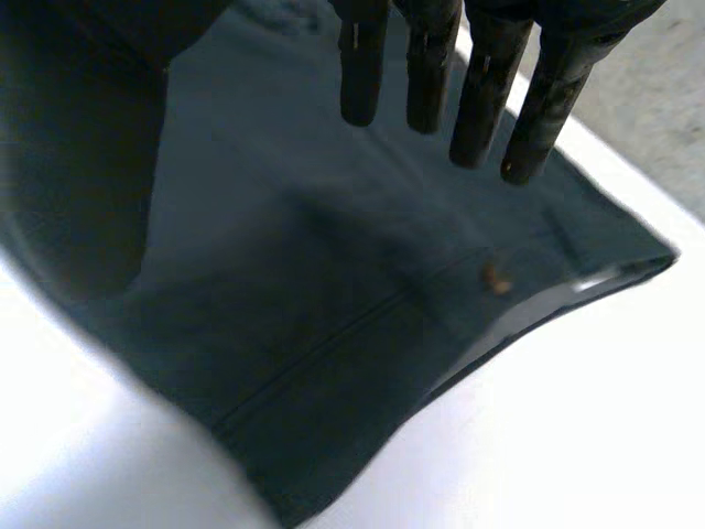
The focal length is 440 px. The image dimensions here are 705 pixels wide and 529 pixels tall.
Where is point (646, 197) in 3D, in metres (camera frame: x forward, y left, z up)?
(0.565, -0.391, 0.083)

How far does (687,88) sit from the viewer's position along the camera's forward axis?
54.9cm

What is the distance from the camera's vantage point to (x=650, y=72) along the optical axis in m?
0.57

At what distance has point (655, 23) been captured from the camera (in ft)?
1.81

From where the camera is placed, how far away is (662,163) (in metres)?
0.59

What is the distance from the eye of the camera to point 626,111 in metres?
0.60

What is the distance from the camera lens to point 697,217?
0.58 m

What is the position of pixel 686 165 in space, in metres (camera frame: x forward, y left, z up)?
(0.571, -0.449, 0.126)

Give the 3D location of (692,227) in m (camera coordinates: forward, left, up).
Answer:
(0.565, -0.452, 0.044)

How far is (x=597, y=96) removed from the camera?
617mm

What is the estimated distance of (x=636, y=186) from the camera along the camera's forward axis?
1.893ft

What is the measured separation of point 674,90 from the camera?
55.8 cm
